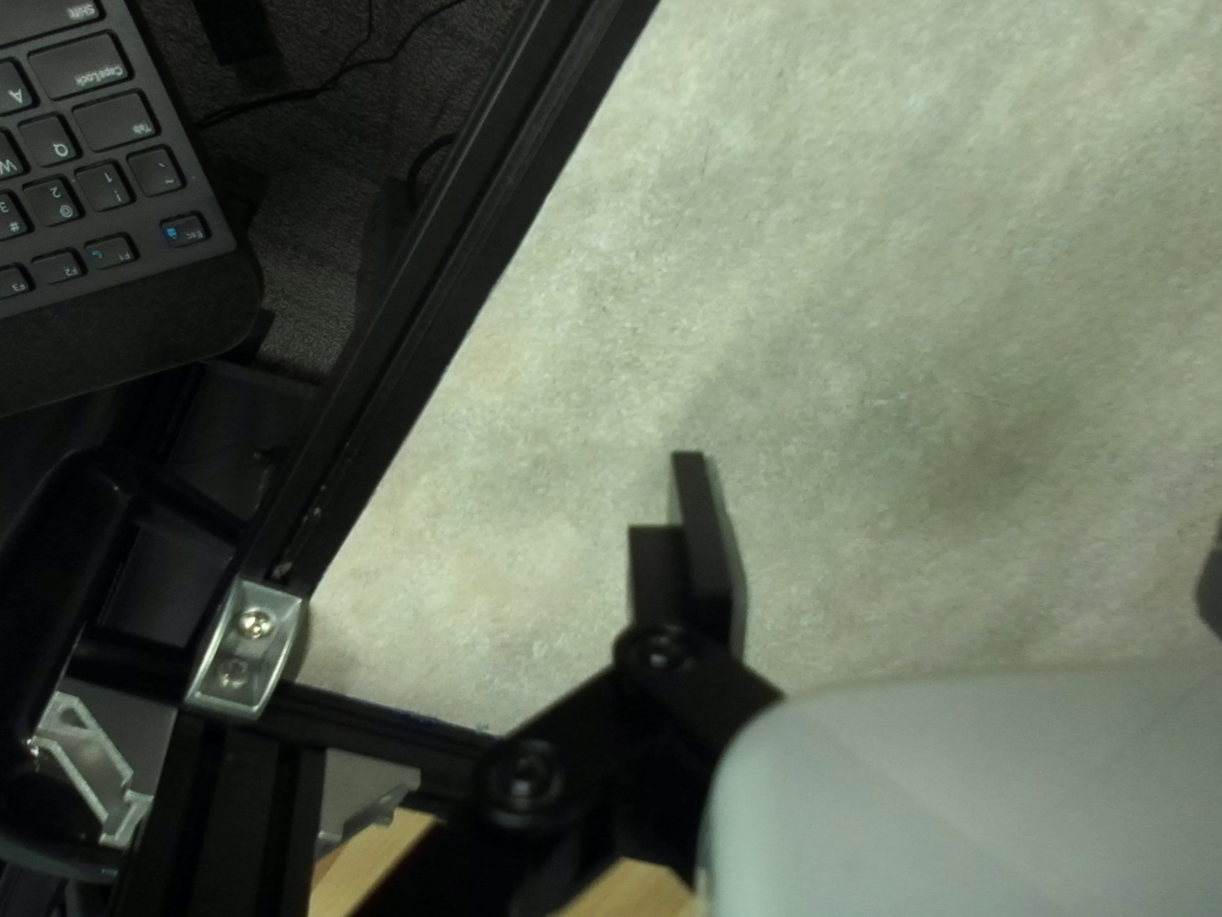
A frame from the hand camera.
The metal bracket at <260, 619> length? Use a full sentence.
Measured along its longest side, the metal bracket at <260, 619> is about 1.3 in.
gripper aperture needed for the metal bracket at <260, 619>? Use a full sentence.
A grasp on the metal bracket at <260, 619> requires a jaw opening of about 0.8 in.
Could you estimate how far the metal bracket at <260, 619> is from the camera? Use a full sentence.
Along the camera's viewing axis, the metal bracket at <260, 619> is 9.4 in out.
